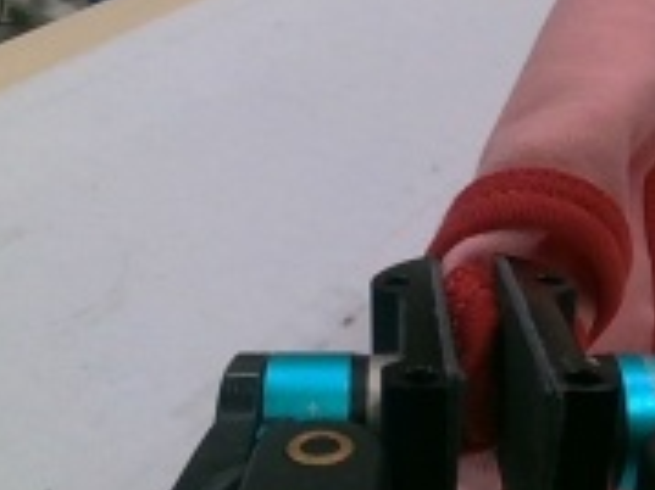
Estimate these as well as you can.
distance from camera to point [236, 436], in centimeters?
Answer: 8.6 cm.
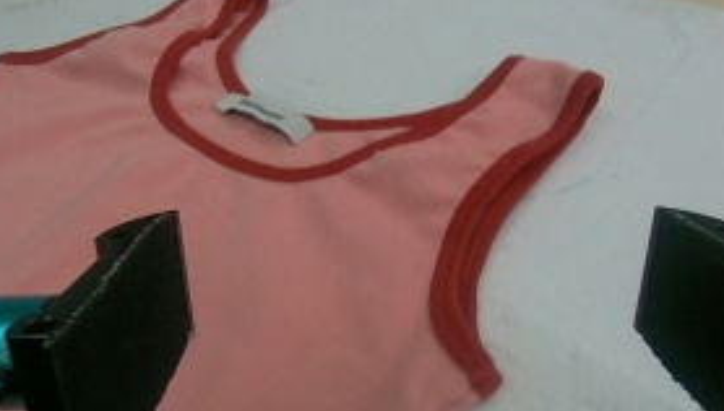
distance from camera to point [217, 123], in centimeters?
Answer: 28.3 cm.
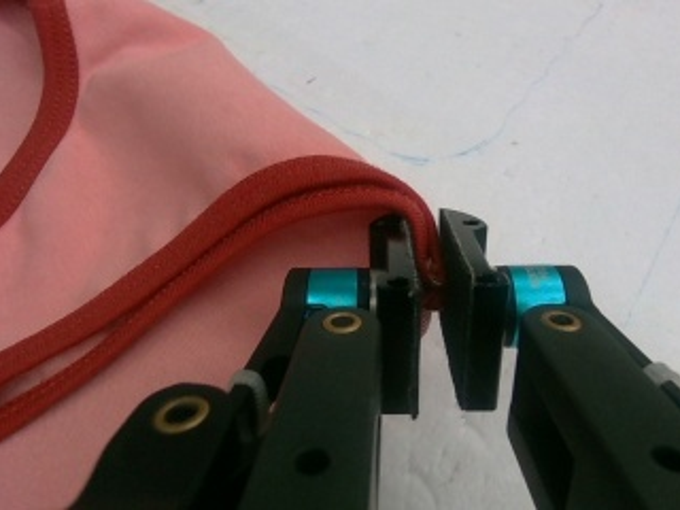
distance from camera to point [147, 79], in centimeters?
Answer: 17.6 cm.
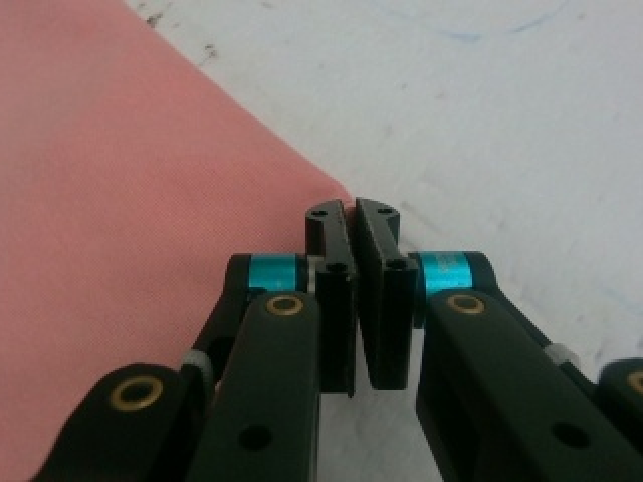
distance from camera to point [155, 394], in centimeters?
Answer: 5.7 cm.
